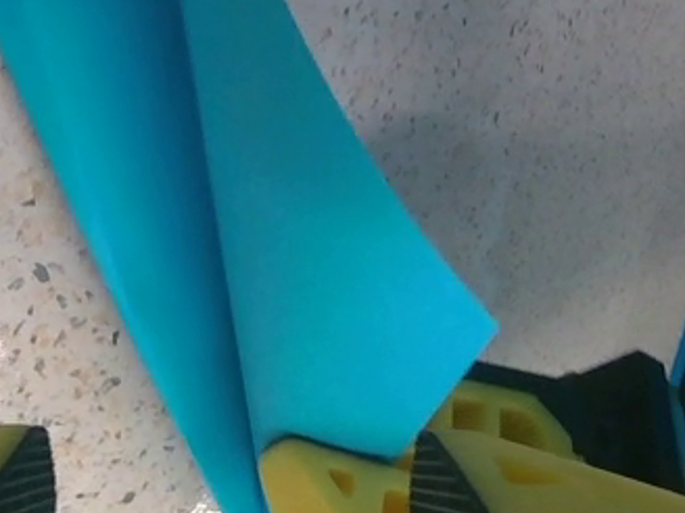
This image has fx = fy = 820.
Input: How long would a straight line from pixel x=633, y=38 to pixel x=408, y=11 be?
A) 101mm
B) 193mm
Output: B) 193mm
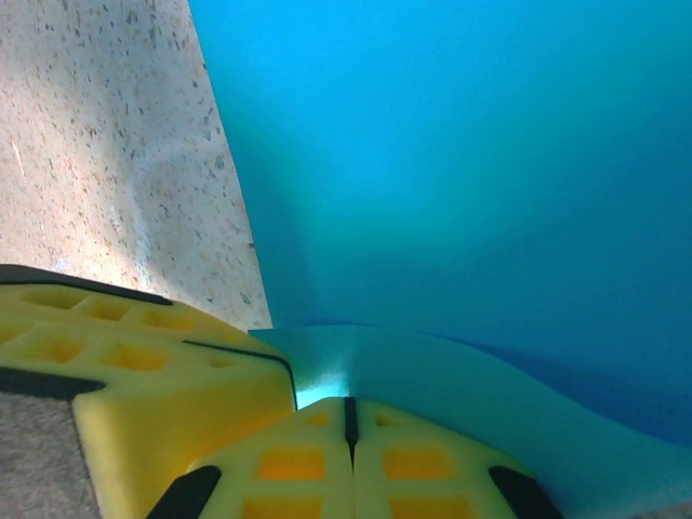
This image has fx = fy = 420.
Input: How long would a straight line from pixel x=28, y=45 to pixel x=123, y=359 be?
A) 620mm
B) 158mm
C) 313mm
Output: B) 158mm
